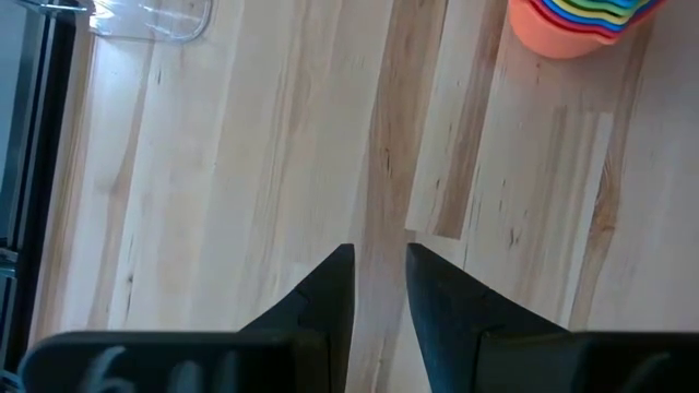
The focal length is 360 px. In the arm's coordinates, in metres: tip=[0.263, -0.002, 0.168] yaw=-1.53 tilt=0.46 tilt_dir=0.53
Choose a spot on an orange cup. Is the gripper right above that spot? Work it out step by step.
Orange cup: pixel (557, 43)
Where the gripper would land: (417, 234)
Gap right in the image ≈ 0.097 m
Gap up in the image ≈ 0.130 m
Image right, in the arm's axes = (cos(yaw), sin(yaw)) = (cos(-1.53), sin(-1.53)) = (0.041, -0.999)
Image up, in the arm's axes = (-sin(yaw), cos(yaw)) = (0.999, 0.041)
Move = gap right × image right + gap up × image up = 0.097 × (0.041, -0.999) + 0.130 × (0.999, 0.041) = (0.134, -0.092) m
Target = tip + move = (0.263, -0.002) + (0.134, -0.092) = (0.397, -0.094) m
Length of the move = √(0.134² + (-0.092)²) = 0.163 m
Lined up (within 0.02 m)? 0.163 ≥ 0.02, so no
